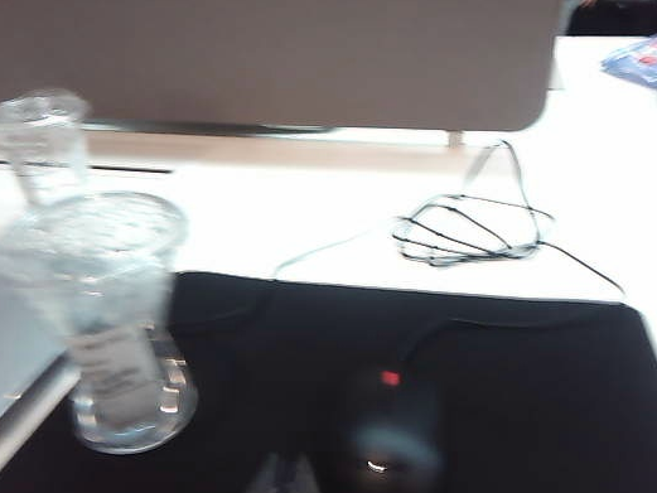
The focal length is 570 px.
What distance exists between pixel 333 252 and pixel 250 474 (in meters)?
0.238

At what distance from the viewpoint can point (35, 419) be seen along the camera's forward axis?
344 mm

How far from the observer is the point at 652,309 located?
0.404 meters

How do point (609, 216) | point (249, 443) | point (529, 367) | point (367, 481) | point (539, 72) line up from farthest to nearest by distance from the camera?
point (539, 72) → point (609, 216) → point (529, 367) → point (249, 443) → point (367, 481)

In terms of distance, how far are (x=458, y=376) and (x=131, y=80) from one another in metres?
0.630

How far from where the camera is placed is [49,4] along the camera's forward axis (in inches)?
29.86

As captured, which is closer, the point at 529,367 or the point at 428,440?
the point at 428,440

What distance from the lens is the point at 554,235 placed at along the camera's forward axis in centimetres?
50.7

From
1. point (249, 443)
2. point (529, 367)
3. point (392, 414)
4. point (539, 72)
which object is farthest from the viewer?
point (539, 72)

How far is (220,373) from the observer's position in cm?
36.5

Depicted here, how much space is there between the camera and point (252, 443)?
0.314 meters

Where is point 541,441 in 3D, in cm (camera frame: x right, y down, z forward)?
(11.4, 10.5, 30.4)

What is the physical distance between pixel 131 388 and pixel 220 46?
543 millimetres

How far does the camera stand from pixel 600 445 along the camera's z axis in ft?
0.983

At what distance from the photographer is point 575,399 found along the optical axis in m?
0.329

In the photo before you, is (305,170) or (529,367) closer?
(529,367)

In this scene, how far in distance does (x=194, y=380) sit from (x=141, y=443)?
5.7 centimetres

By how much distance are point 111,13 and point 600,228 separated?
0.631 meters

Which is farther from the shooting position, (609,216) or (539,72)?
(539,72)

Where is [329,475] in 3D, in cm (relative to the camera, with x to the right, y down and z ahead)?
(0.1, 11.1, 27.5)

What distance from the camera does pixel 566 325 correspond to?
1.275 ft

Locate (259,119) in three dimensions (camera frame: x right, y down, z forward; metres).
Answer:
(-0.091, -0.168, 0.762)

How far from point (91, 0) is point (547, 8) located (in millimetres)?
548
